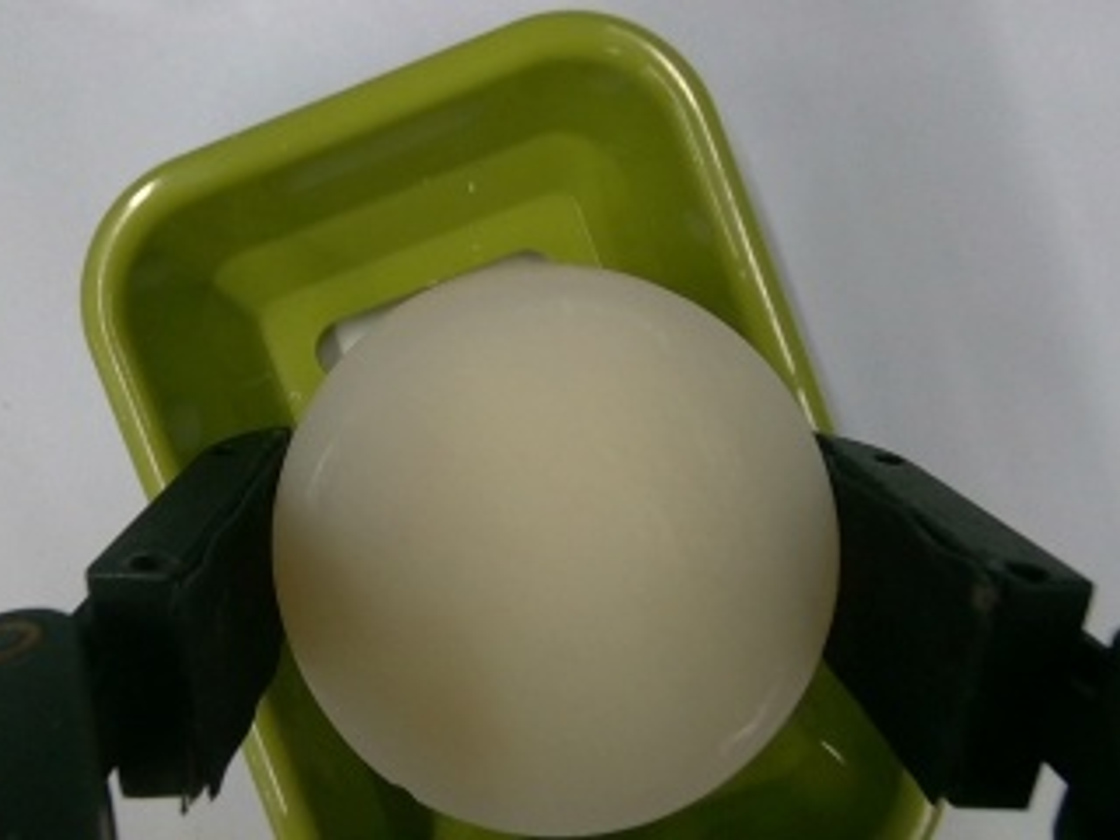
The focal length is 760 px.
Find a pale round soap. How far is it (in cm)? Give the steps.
Pixel: (554, 516)
Opposite edges: (274, 549), (834, 549)
Span in the image = 834 - 274 = 560 px
True span: about 6.0 cm
Distance from the camera = focal length * true span / span in the image = 760 * 6.0 / 560 = 8.1 cm
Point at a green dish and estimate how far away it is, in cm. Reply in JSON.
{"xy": [533, 145], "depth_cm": 12.4}
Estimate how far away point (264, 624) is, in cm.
8.5
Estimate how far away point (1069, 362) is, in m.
0.133
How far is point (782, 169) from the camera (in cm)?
13.5
